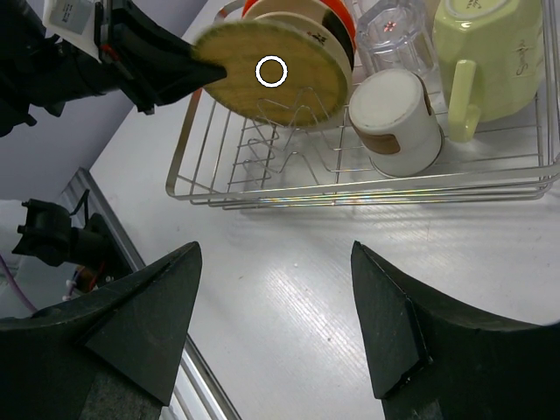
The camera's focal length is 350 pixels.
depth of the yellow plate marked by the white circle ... 15 inches
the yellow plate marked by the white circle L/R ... Left
